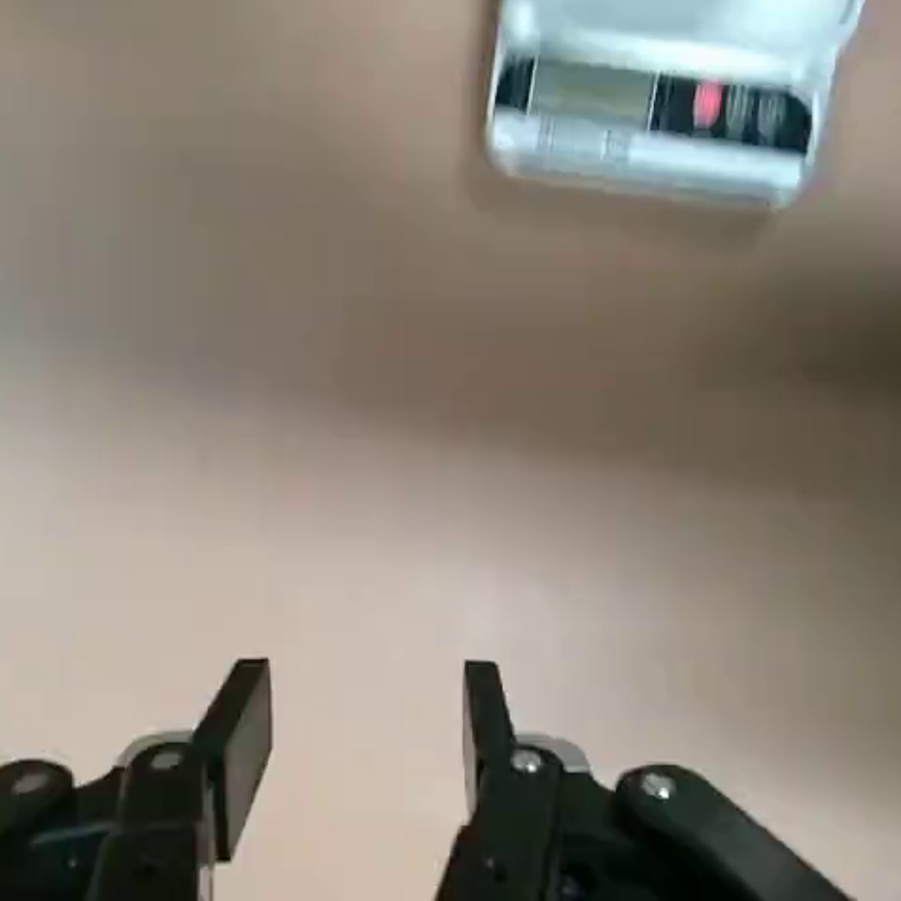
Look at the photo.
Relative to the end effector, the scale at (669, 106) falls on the right.
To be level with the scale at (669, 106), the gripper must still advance 19.3 cm.
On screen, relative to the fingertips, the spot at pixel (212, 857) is lower.
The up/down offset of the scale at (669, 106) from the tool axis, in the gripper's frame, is 18.4 cm up.
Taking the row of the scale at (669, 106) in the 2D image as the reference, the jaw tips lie below it.
